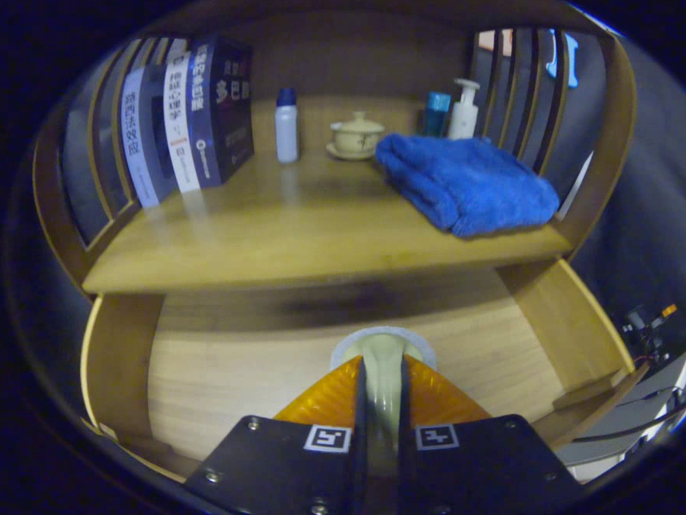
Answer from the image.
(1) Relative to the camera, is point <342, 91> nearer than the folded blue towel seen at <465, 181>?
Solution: no
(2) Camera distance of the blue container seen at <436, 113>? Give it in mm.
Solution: 322 mm
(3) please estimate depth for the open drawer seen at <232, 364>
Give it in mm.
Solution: 233 mm
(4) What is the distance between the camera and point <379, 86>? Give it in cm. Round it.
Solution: 34 cm
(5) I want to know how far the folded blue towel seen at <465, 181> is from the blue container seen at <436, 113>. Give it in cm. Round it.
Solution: 24 cm
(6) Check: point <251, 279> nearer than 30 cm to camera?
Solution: yes
